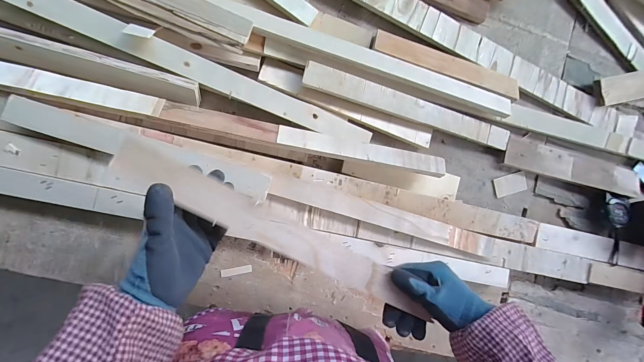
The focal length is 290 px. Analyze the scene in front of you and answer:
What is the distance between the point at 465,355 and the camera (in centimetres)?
32.6

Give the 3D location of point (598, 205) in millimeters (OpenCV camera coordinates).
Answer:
(571, 50, 601)

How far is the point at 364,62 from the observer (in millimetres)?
493

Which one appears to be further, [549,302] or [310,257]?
[549,302]

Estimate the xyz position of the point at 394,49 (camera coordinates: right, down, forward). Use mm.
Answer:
(128, -232, 515)

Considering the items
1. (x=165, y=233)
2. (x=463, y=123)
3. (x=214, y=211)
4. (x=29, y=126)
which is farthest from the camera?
(x=463, y=123)

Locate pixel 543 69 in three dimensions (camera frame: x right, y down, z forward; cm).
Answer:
(44.4, -22.3, 58.2)

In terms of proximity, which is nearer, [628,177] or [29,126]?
[29,126]

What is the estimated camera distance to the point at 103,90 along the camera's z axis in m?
0.440

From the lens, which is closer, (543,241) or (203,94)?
(203,94)

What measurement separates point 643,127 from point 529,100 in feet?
0.917

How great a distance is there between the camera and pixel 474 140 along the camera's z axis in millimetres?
555

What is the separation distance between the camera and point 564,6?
59.8 cm

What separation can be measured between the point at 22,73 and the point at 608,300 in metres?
1.152

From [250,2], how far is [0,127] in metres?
0.413

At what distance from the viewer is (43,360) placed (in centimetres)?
22.0

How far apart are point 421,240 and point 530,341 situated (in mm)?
231

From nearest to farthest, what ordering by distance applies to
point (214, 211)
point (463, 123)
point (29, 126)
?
point (214, 211)
point (29, 126)
point (463, 123)

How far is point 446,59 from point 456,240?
1.107ft

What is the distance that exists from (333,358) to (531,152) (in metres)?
0.570

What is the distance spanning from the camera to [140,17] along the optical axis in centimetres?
42.8

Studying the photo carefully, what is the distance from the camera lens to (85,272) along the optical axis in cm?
46.0

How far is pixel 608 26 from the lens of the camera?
591mm
